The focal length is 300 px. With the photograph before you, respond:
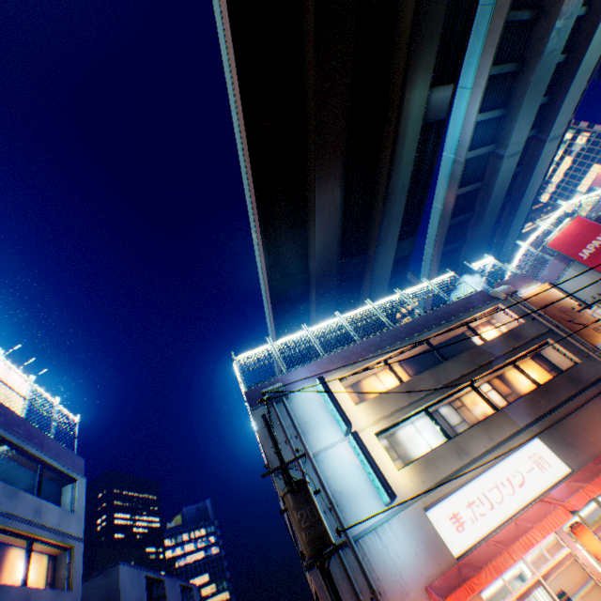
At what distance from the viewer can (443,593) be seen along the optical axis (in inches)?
344

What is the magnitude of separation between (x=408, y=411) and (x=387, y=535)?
4768 millimetres

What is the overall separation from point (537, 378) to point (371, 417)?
30.8 ft

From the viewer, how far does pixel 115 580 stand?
1723cm

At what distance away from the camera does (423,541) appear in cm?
1011

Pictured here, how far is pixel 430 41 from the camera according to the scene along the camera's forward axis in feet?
64.2

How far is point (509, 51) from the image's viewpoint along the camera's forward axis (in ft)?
75.9

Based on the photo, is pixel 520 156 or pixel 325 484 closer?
pixel 325 484

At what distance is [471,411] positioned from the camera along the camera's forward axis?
1434 cm

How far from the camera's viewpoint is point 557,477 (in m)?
11.5

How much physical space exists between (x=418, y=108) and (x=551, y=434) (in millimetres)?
22041

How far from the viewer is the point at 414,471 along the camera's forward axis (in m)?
11.6

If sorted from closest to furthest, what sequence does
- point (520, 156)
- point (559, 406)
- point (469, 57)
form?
point (559, 406) < point (469, 57) < point (520, 156)

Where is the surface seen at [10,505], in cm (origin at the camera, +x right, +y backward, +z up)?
(-1073, -1112, -760)

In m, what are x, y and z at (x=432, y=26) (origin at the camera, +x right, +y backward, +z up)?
(8.36, -19.03, 17.34)

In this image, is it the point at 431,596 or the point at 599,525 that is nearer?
the point at 431,596

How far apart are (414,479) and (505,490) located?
337 centimetres

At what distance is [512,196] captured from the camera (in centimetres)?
3409

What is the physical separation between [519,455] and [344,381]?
7667 mm

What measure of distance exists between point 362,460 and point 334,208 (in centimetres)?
1873

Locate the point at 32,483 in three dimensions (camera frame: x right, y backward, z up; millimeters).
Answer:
(-11996, -13445, -8172)

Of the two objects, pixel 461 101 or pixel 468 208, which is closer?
pixel 461 101

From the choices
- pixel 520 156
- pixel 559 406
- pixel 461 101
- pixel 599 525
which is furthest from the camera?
pixel 520 156
